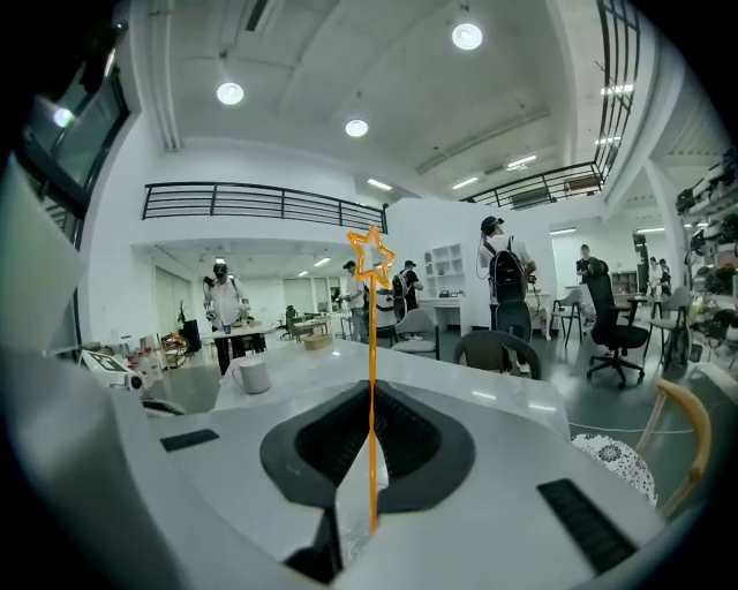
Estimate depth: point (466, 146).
Close to 425.2 cm.

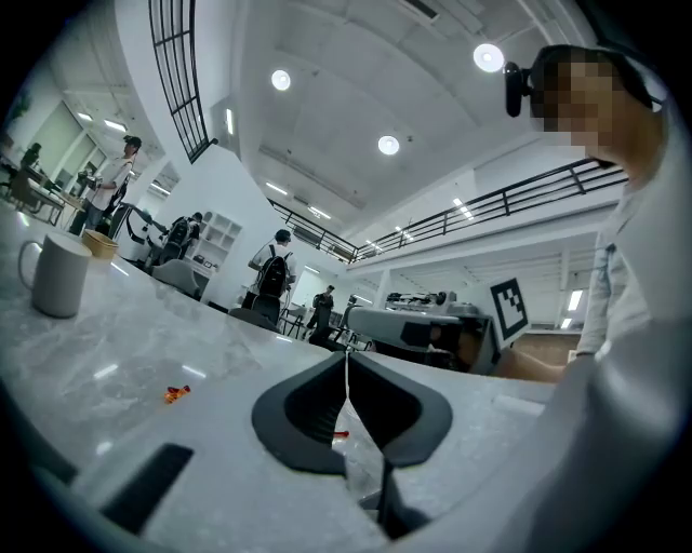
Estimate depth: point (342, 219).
Close to 775.5 cm.

